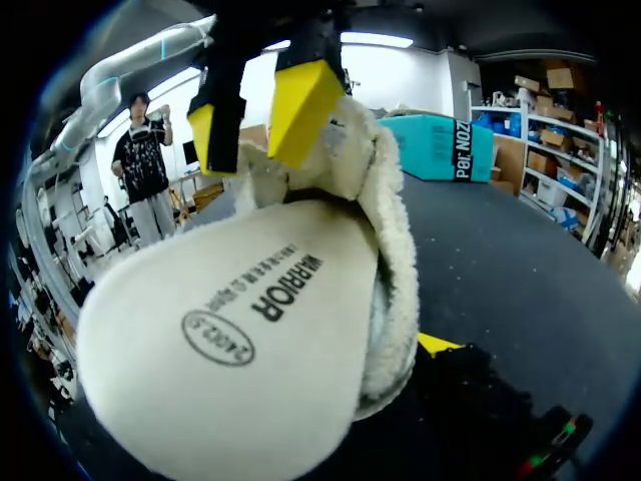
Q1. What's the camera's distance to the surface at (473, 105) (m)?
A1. Around 2.473 m.

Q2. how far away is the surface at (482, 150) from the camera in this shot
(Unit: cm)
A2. Around 36.6 cm.

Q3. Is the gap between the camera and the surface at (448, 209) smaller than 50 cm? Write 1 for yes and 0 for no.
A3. 1

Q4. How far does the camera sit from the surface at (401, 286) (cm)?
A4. It's about 7.9 cm away.

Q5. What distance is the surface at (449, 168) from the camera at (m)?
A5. That's 0.389 m.

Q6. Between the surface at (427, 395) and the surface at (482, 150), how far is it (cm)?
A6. Approximately 53.7 cm.

